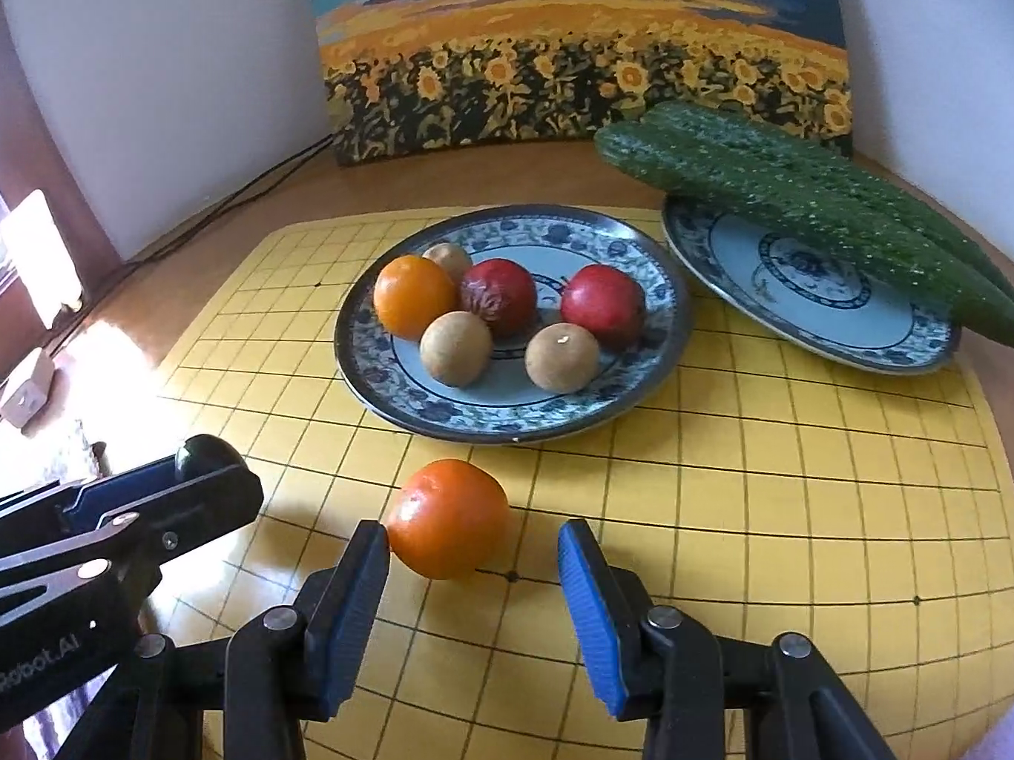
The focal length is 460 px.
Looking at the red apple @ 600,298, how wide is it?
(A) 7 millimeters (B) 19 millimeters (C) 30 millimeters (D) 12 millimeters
C
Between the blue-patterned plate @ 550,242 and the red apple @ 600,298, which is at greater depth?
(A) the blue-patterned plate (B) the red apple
A
